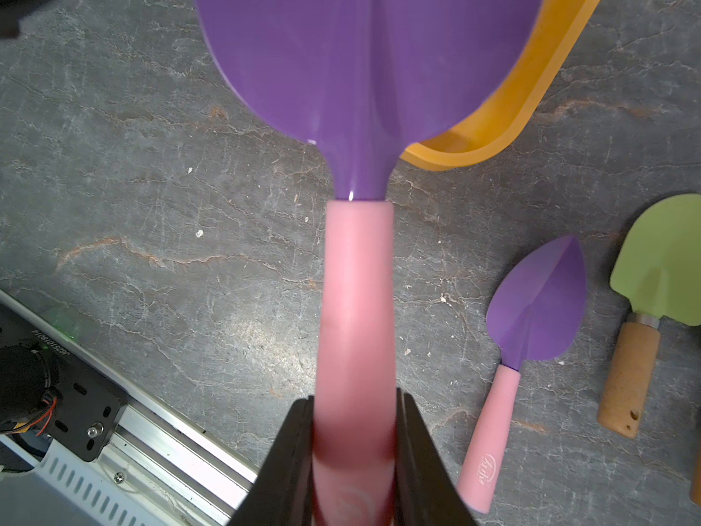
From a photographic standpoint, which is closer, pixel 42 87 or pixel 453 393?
pixel 453 393

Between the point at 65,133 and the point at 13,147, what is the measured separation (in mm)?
62

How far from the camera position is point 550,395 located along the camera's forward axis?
261 mm

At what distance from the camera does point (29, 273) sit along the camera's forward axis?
30.3 centimetres

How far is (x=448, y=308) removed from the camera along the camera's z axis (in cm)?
26.8

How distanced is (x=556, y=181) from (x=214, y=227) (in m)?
0.316

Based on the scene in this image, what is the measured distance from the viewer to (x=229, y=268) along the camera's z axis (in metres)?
0.284

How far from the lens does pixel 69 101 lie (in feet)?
0.978

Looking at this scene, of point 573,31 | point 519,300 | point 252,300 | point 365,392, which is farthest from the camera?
point 252,300

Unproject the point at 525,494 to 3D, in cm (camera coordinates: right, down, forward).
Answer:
(15.2, 18.8, 26.3)

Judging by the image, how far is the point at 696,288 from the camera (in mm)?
244

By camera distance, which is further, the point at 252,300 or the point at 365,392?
the point at 252,300

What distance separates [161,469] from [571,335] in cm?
39.7

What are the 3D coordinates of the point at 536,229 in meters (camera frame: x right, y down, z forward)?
(0.164, -0.028, 0.261)

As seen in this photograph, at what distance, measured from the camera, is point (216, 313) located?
11.24 inches

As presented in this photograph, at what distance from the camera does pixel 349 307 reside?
0.076 metres

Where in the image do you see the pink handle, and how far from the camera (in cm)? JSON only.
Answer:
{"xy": [356, 296], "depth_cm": 7.6}

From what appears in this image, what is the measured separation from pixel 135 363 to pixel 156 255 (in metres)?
0.103

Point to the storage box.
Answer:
(501, 123)
